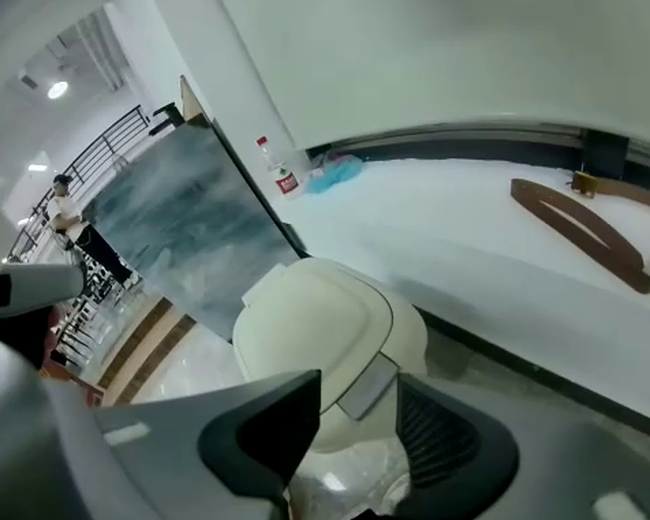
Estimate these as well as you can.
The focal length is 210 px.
Give a pixel on any lid, and its distance along the optical axis in cm.

(314, 318), 25.2 cm

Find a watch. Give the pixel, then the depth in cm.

no watch in this image

Of the two, the spot at pixel (504, 242) and the spot at pixel (273, 277), which is closest to the camera?

spot at pixel (504, 242)

